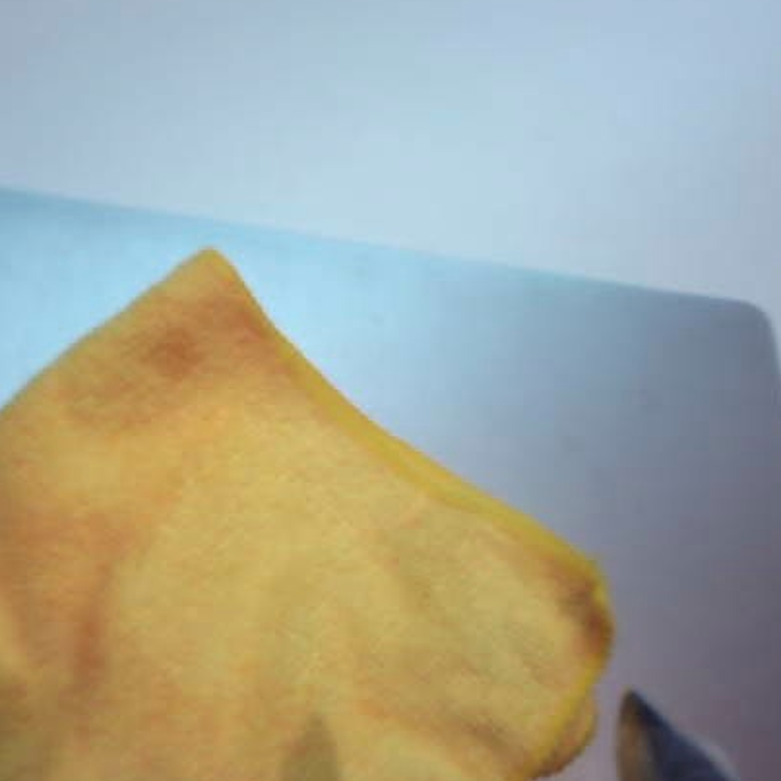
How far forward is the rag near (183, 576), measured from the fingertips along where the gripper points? approximately 8.7 centimeters
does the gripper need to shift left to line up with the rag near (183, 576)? yes
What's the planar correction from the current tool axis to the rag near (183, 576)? left 3.0 centimeters, then down 5.7 centimeters
